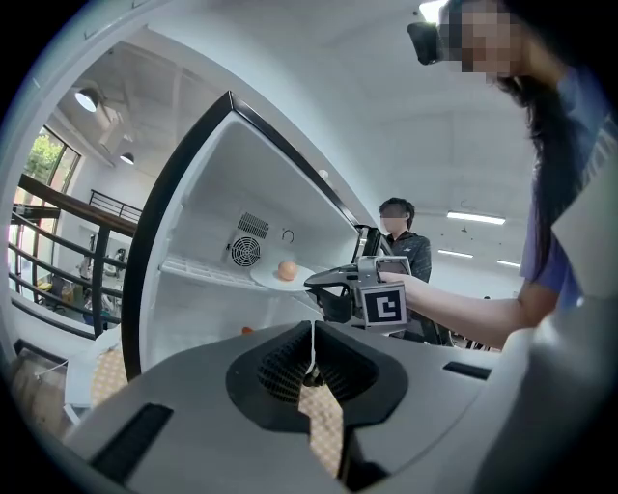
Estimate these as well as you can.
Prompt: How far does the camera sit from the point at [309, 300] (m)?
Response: 0.421 m.

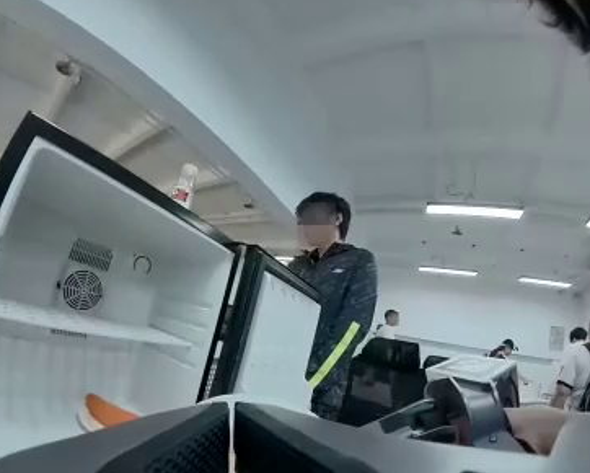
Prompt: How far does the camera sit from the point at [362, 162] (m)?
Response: 3.948 m.

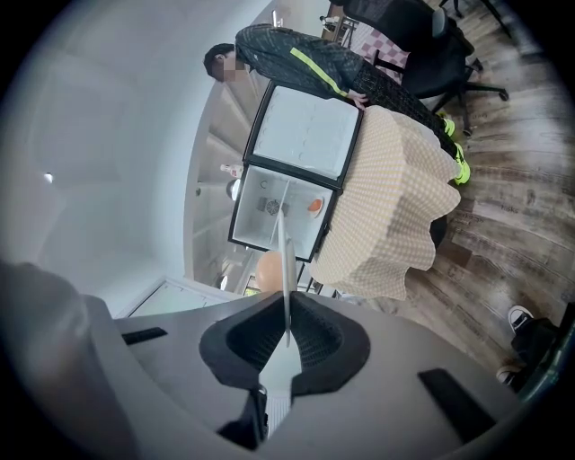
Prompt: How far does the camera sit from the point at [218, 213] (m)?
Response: 4.181 m.

